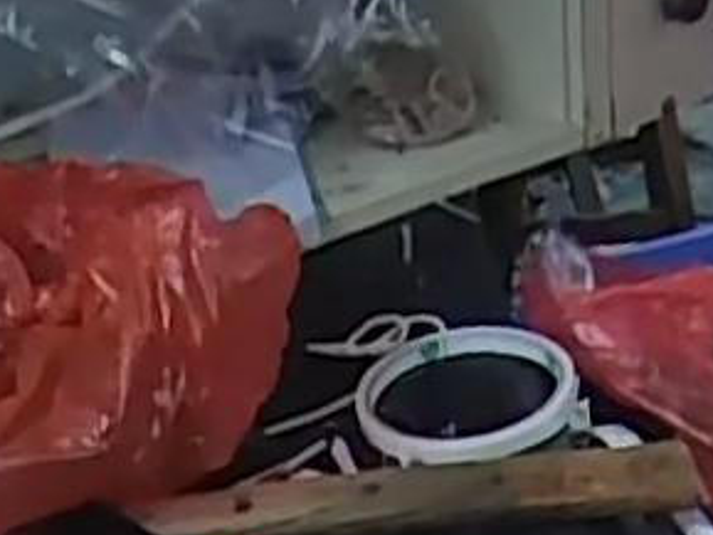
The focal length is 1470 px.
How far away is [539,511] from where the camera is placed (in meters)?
0.493

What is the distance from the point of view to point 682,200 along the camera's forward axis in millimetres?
2076

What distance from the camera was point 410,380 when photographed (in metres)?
0.601

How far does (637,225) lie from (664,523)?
4.171ft

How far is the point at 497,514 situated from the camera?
1.621 ft

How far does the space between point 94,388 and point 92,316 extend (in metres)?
0.059

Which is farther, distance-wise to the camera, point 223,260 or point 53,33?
point 53,33

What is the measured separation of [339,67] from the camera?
2.475 ft

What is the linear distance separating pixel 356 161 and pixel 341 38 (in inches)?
2.47

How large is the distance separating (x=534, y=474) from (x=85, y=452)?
15.0cm

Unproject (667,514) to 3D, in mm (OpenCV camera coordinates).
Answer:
(108, 85, 499)

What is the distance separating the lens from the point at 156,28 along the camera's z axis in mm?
742

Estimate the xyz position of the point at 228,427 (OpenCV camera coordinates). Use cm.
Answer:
(-4.4, 5.5, 50.6)

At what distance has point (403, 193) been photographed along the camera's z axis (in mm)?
735

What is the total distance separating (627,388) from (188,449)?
0.290m

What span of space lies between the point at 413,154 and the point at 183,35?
0.424ft

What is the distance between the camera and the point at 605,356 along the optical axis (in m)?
0.719

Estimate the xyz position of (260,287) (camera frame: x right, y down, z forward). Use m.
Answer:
(-0.032, 0.007, 0.494)

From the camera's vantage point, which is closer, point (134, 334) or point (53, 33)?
point (134, 334)

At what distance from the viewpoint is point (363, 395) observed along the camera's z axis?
1.934 feet
